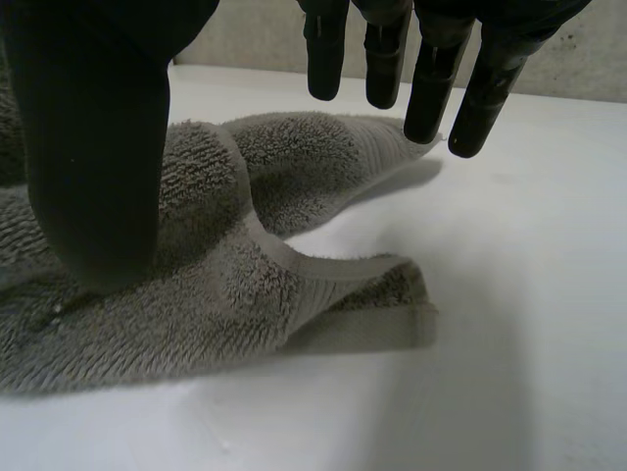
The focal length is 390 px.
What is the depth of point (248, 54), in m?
0.79
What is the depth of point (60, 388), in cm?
16.9
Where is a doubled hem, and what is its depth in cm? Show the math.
Pixel: (382, 329)
Edges: (292, 337), (435, 324)
Apparent size = √((435 - 292)² + (337 - 324)²) = 144 px
Physical size ≈ 7.1 cm
Depth = focal length · physical size / apparent size = 390 · 7.1 / 144 = 19.2 cm
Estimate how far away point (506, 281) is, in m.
0.22
